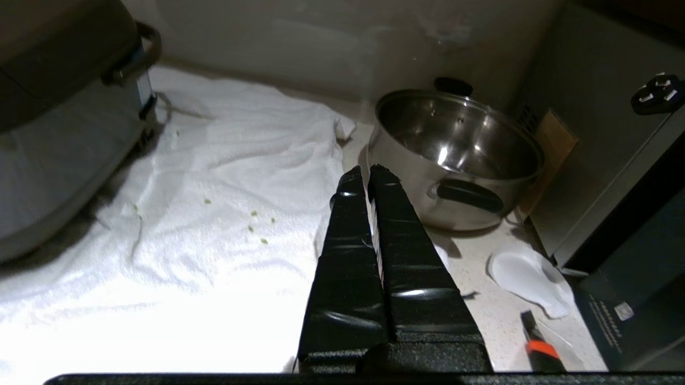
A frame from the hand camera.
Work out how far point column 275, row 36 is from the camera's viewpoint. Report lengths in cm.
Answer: Roughly 64.5 cm from the viewpoint.
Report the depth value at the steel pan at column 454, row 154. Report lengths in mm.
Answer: About 587 mm from the camera.
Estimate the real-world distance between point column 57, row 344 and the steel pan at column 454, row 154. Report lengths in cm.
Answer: 56.1 cm
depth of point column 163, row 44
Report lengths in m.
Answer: Roughly 0.670 m.
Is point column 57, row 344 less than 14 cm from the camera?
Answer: No
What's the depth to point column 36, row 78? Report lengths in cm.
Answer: 27.8 cm from the camera.
